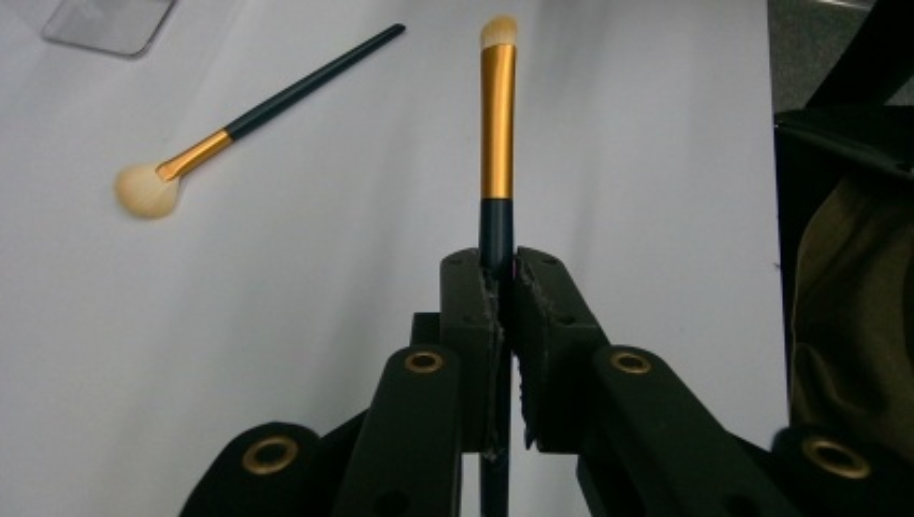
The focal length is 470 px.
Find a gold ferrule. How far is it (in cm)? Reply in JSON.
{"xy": [499, 54], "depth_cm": 9.1}
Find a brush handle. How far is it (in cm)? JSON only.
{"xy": [289, 95], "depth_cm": 23.0}
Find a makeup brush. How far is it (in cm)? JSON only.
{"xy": [147, 182], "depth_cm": 20.5}
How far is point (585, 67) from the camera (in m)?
0.248
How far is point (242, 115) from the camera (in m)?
0.223
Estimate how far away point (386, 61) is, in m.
0.246
